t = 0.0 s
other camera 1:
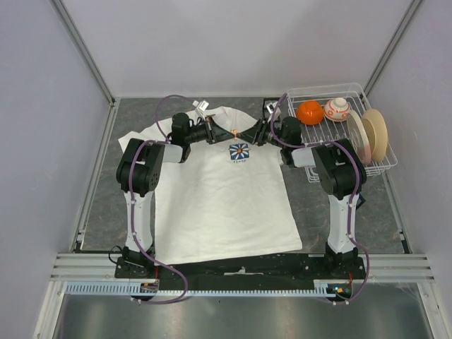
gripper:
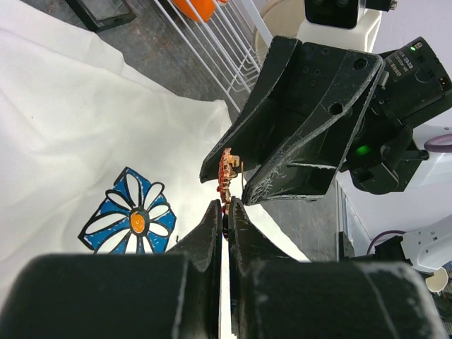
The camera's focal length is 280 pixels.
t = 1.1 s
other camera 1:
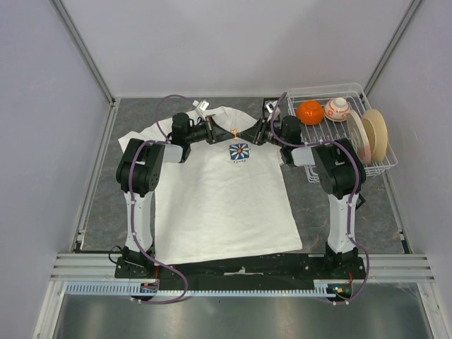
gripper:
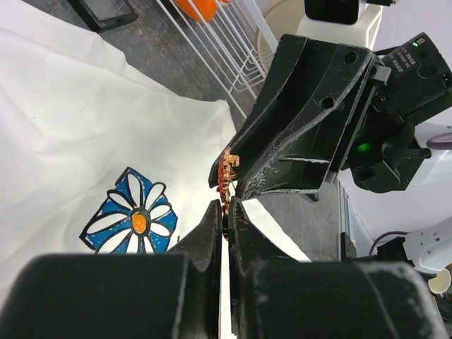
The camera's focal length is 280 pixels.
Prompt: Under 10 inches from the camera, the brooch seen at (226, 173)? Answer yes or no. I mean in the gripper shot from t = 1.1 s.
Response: yes

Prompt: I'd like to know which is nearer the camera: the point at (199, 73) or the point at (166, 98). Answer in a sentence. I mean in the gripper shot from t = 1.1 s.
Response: Of the point at (199, 73) and the point at (166, 98), the shallower in depth is the point at (166, 98).

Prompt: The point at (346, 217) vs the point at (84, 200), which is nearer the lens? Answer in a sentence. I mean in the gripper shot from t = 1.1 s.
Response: Between the point at (346, 217) and the point at (84, 200), the one more in the foreground is the point at (84, 200).

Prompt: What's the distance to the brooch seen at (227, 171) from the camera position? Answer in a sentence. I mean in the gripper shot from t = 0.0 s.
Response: The distance from the camera to the brooch seen at (227, 171) comes out to 5.3 inches.

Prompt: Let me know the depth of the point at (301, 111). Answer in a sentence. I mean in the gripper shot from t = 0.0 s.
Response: The z-distance from the camera to the point at (301, 111) is 8.2 inches.

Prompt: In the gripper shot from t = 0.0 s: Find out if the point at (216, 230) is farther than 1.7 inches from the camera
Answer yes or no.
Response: yes

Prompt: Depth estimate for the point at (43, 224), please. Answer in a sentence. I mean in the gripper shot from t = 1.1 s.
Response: The camera is separated from the point at (43, 224) by 6.4 inches.

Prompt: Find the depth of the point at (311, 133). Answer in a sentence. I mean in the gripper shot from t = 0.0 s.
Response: As far as I can tell, the point at (311, 133) is 6.5 inches from the camera.

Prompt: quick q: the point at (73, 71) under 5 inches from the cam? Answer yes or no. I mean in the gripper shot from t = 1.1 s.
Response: no

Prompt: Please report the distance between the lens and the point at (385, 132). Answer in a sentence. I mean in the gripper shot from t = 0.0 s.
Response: Looking through the camera, the point at (385, 132) is about 11.1 inches away.

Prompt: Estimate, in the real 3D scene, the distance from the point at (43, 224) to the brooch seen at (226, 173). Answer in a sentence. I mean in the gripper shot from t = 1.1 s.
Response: The direct distance between the point at (43, 224) and the brooch seen at (226, 173) works out to 4.6 inches.

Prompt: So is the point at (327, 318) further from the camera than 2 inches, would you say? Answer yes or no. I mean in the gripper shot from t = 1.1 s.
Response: no

